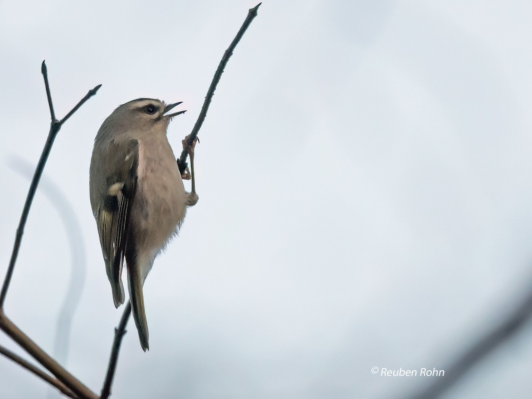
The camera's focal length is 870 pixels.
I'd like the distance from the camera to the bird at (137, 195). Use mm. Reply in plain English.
Looking through the camera, the bird at (137, 195) is about 300 mm away.
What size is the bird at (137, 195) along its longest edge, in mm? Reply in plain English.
Taking its longest dimension, the bird at (137, 195) measures about 87 mm.
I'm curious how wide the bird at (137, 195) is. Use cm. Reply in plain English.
The estimated width of the bird at (137, 195) is 3.7 cm.
